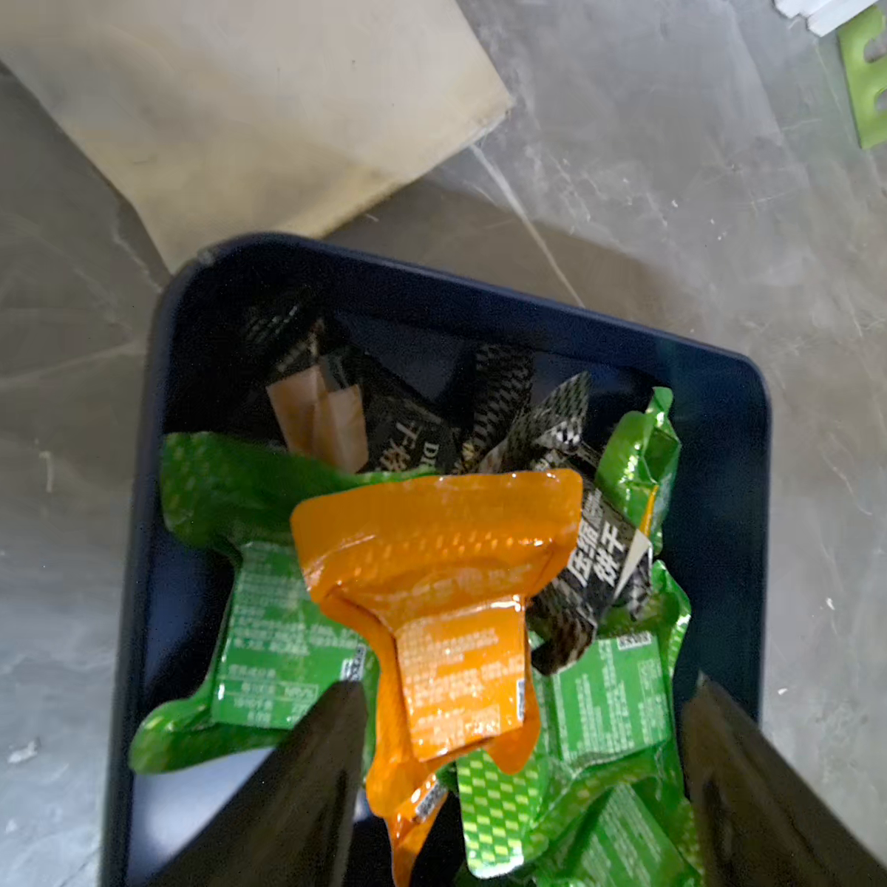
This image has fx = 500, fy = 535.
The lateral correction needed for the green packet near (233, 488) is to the left.
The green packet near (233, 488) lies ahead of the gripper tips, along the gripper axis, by 40 millimetres.
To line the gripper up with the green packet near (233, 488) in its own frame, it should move 69 millimetres to the left and 22 millimetres up.
